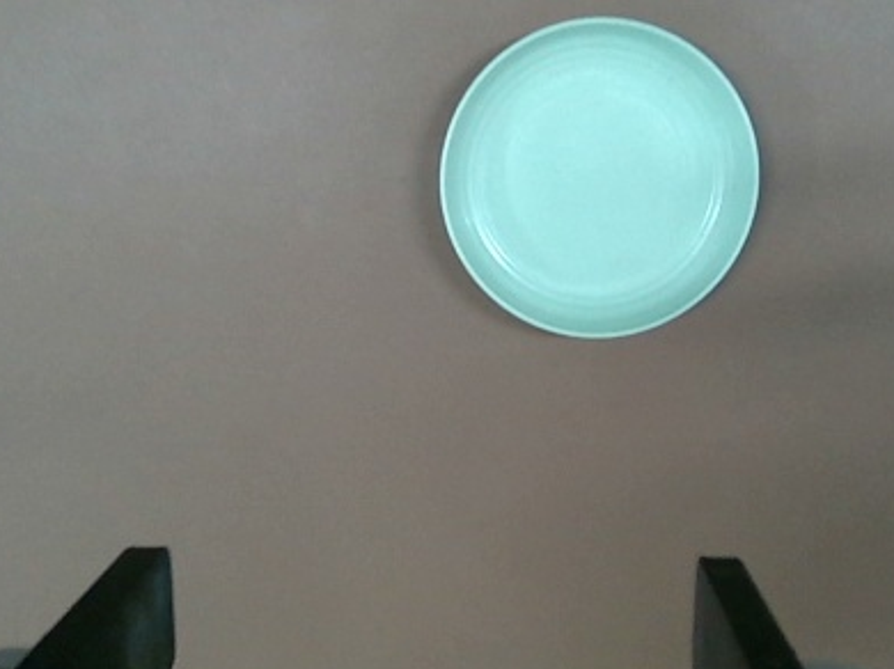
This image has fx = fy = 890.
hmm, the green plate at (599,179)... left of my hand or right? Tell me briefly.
Right, that's it.

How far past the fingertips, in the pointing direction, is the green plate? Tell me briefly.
Roughly 17 in.

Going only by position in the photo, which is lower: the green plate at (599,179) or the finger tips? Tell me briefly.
In the photo, the finger tips appear lower than the green plate at (599,179).

